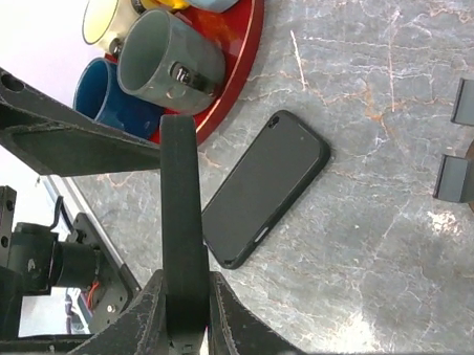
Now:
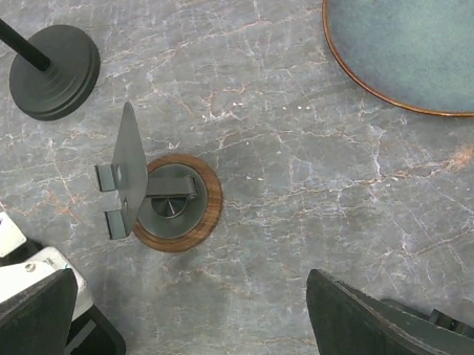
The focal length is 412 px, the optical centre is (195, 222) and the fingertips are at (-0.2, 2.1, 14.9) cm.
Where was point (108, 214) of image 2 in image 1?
[447, 159]
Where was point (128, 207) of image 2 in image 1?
out of view
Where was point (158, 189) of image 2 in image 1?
out of view
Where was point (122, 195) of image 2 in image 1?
out of view
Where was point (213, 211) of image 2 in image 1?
out of view
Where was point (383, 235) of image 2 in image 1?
out of view
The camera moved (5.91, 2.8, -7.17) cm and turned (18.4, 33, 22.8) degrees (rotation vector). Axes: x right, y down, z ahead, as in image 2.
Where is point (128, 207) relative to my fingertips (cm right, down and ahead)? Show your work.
Same point in image 1: out of view, so can't triangulate
Depth by eye ~ 30.8 cm
Right of the camera = (x - centre x) * depth / focal length = (128 - 195) * 30.8 / 412 = -5.0 cm
Down from the camera = (y - centre y) * depth / focal length = (207 - 222) * 30.8 / 412 = -1.1 cm
Offset = (right, down, depth) - fingertips = (-5.0, -1.1, 30.8) - (-0.2, 2.1, 14.9) = (-4.8, -3.2, 15.9) cm
Between the fingers? no
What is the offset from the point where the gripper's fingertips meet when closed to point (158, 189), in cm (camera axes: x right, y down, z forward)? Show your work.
Same point in image 1: out of view, so can't triangulate
Depth by eye ~ 34.0 cm
Right of the camera = (x - centre x) * depth / focal length = (158 - 195) * 34.0 / 412 = -3.1 cm
Down from the camera = (y - centre y) * depth / focal length = (189 - 222) * 34.0 / 412 = -2.7 cm
Offset = (right, down, depth) - fingertips = (-3.1, -2.7, 34.0) - (-0.2, 2.1, 14.9) = (-2.9, -4.8, 19.1) cm
Between the fingers? no
